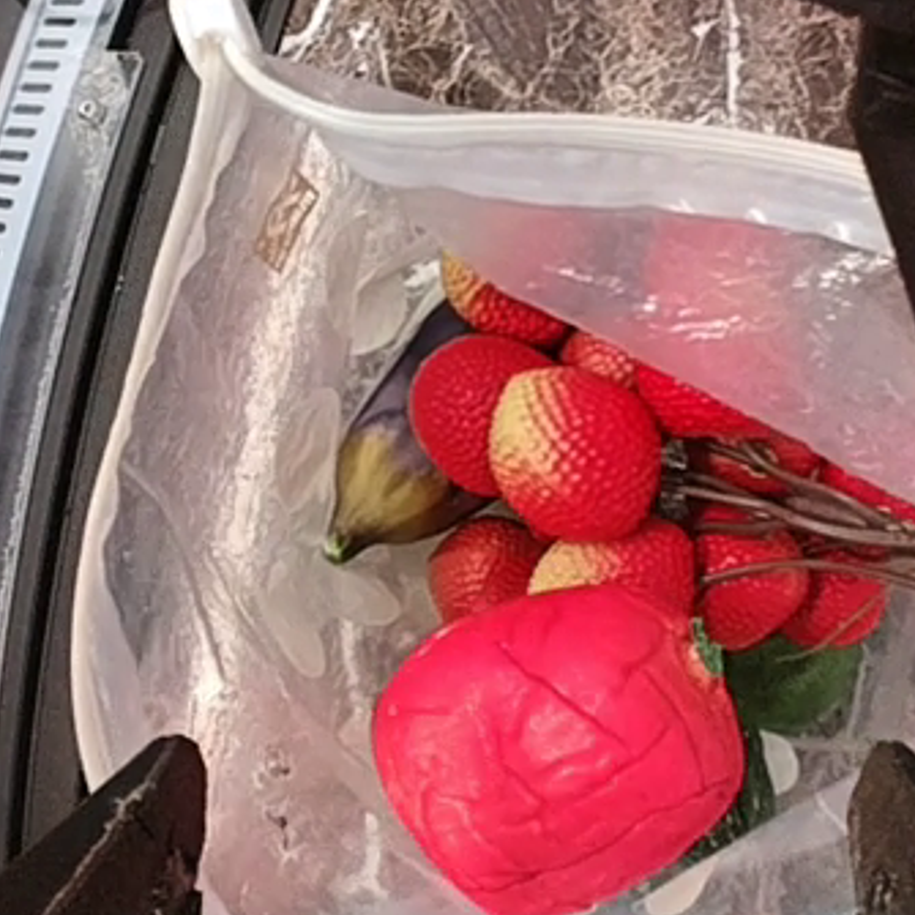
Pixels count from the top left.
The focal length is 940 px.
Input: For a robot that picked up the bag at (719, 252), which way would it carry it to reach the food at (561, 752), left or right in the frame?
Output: left
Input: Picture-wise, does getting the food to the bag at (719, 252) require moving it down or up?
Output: up
